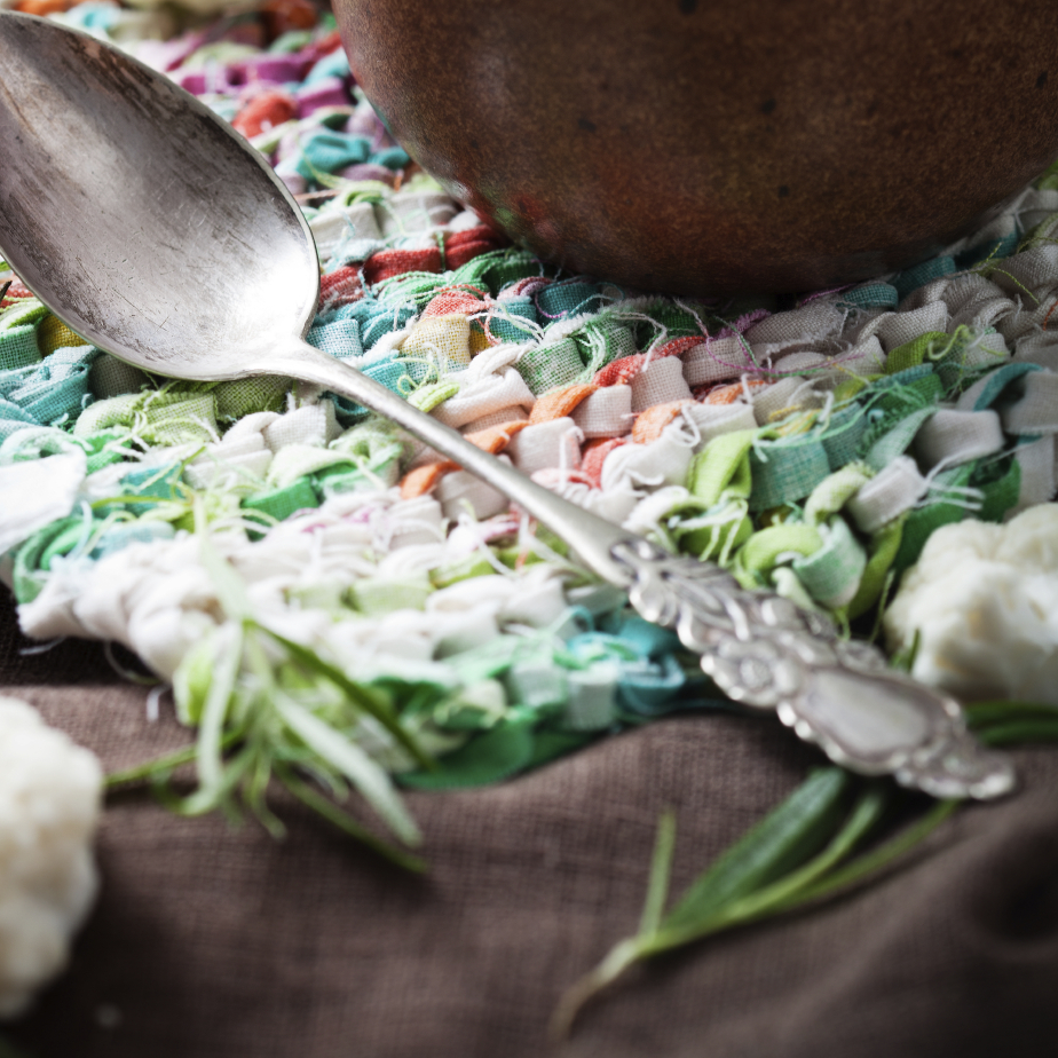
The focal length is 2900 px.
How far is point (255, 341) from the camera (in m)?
0.37
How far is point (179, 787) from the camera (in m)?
0.33
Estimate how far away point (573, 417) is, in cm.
36.3
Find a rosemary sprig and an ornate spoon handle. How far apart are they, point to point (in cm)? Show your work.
Rosemary sprig: pixel (279, 732), depth: about 32.6 cm
Ornate spoon handle: pixel (814, 676), depth: about 32.2 cm
Difference across the image: about 6.0 cm
Depth difference = 32.6 - 32.2 = 0.4 cm
Distance = sqrt(difference across the image^2 + depth difference^2) = sqrt(6.0^2 + 0.4^2) = 6.0 cm
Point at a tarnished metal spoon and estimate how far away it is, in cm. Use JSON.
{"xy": [244, 307], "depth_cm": 37.8}
